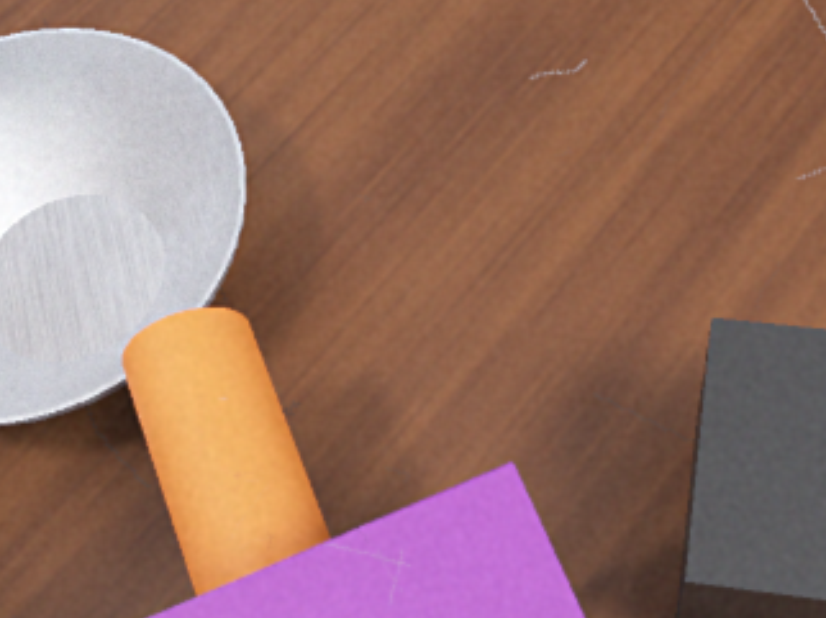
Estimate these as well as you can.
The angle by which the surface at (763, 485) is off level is 0 deg.
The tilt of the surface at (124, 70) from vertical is 33 deg.
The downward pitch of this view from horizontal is 61 deg.
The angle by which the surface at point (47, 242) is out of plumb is 90 deg.
